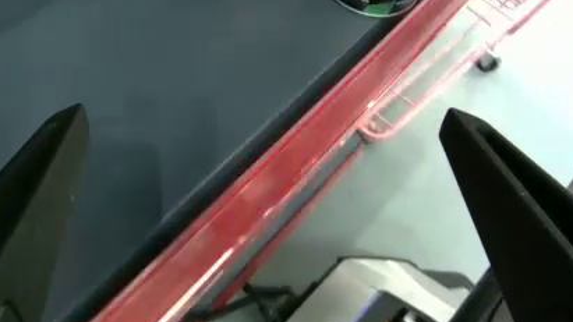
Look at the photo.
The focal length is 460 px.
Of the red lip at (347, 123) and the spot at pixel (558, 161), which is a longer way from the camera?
spot at pixel (558, 161)

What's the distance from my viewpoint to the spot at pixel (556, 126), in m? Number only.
1.495

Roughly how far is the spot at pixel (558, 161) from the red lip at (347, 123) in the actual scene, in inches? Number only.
54.8

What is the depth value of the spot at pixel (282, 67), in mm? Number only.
253

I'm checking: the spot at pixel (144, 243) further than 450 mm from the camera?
no

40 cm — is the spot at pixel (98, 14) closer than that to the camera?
yes

